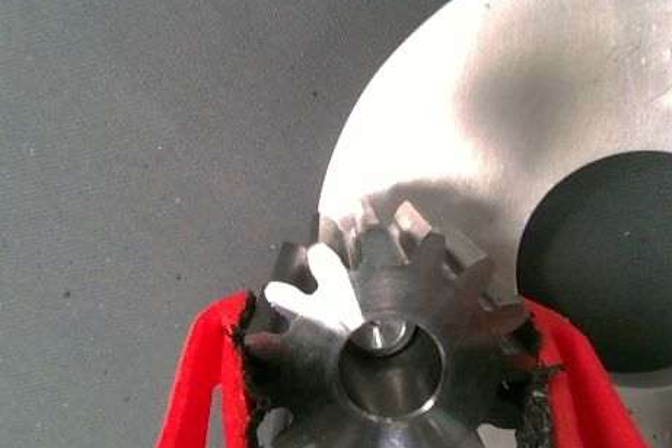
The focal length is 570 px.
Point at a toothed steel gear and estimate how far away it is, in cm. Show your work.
Location: (394, 358)
Edge pixels: (268, 286), (496, 424)
Span in pixels = √((496 - 268)² + (424 - 286)²) = 267 px
Real span ≈ 3.9 cm
Distance = focal length × real span / span in pixels = 570 × 3.9 / 267 = 8.3 cm
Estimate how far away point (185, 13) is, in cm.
12.6
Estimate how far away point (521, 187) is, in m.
0.114
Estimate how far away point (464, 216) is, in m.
0.117
